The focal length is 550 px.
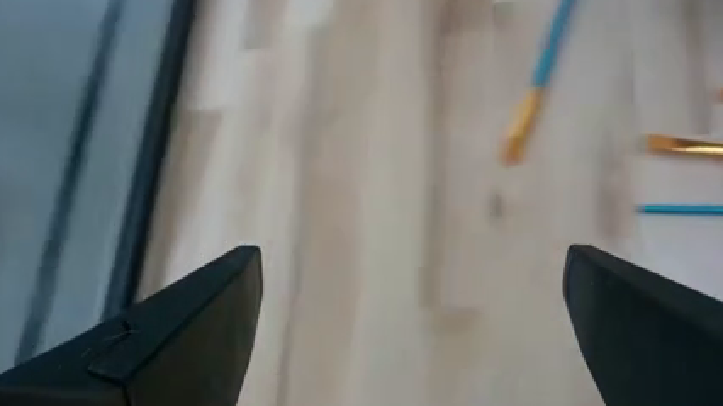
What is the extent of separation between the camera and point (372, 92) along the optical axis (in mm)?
412

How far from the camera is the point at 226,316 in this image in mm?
88

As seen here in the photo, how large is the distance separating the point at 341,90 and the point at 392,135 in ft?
0.193

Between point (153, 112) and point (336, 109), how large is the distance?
0.166 meters

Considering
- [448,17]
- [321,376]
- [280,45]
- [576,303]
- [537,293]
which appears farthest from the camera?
[280,45]

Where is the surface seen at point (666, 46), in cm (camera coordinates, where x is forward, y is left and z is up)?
(34.3, -19.5, 10.0)

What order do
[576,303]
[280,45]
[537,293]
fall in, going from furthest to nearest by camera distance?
[280,45] → [537,293] → [576,303]

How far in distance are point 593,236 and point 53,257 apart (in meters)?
1.751

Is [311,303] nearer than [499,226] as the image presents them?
No

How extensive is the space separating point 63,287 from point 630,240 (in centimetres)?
170.7

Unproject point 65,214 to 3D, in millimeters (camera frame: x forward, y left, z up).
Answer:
(1727, 929, -36)

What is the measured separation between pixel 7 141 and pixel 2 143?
0.025 metres

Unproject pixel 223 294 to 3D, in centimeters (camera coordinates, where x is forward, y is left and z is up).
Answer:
(8.6, 2.1, -1.4)

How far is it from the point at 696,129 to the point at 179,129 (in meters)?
0.388

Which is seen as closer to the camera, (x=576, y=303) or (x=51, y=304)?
(x=576, y=303)

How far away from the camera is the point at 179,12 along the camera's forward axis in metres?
0.488

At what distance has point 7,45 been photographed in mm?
2052

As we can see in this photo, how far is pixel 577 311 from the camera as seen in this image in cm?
10.3

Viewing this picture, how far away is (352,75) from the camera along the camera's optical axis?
0.422m

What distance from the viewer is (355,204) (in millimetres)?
393

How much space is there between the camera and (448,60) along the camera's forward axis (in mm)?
396

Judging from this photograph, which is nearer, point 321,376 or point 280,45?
point 321,376

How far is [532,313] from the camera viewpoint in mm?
333
